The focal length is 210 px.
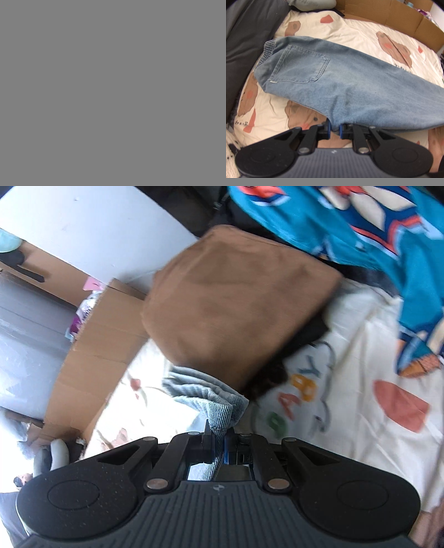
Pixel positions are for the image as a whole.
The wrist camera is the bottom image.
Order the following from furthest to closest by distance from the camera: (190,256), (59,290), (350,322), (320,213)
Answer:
1. (59,290)
2. (190,256)
3. (350,322)
4. (320,213)

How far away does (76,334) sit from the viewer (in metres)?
0.543

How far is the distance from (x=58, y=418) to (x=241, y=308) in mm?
933

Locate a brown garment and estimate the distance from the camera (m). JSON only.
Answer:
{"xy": [236, 303], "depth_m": 0.293}

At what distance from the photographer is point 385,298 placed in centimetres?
24.2

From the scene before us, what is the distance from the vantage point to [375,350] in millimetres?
222

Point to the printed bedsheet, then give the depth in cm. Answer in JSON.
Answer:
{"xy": [346, 364], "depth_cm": 25.3}

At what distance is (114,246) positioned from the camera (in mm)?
388

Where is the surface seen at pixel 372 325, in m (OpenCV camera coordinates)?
(0.211, -0.071, 0.227)

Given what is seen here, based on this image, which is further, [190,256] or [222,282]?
[190,256]

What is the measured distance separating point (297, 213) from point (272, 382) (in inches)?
10.72

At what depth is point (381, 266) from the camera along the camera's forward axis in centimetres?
19.4

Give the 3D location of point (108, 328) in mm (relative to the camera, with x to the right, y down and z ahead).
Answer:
(-315, -134, 506)

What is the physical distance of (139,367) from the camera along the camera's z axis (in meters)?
0.586

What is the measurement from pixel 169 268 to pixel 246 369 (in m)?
0.296

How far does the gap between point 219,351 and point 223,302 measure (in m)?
0.075

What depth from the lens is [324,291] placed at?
0.252 metres

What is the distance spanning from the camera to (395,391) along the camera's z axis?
20.2 centimetres

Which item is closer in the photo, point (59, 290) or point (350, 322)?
point (350, 322)
